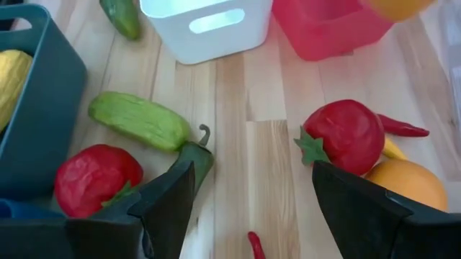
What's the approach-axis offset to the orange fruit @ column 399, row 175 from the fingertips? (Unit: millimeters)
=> Close to 58 millimeters.
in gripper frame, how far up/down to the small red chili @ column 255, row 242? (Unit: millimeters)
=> Go 106 millimeters down.
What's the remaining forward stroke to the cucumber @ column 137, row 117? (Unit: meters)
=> I'd say 0.121 meters.
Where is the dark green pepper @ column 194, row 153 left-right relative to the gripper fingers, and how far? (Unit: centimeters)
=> Roughly 4.5 centimeters to the left.
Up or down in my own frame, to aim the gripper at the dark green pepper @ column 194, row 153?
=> Move the gripper down.
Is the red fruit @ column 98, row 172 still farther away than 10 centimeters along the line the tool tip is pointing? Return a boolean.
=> False
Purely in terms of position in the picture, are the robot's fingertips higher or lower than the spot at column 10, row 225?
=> In the picture, the robot's fingertips appear higher than the spot at column 10, row 225.
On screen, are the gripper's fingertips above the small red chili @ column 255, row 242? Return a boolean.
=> True.
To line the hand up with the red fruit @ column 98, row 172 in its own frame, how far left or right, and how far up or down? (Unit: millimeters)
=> The in-plane displacement from the gripper axis to the red fruit @ column 98, row 172 amounts to 120 millimeters to the left and 40 millimeters down.
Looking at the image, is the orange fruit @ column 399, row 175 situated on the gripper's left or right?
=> From what I can see, right.
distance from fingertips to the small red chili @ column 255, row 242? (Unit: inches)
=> roughly 4.9 inches
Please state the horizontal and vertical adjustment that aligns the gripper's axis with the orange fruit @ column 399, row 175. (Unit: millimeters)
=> You'd move 117 millimeters to the right and 36 millimeters down.
